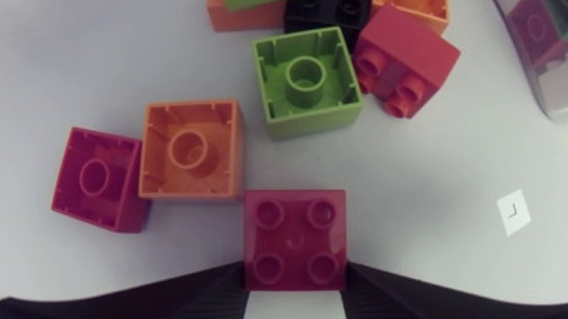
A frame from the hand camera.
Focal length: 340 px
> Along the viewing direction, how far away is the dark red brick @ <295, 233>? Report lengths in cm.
9.9 centimeters
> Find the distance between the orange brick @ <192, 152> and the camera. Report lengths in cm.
11.1 centimeters
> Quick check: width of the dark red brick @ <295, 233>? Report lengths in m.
0.030 meters
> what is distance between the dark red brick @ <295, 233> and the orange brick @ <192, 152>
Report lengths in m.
0.045 meters
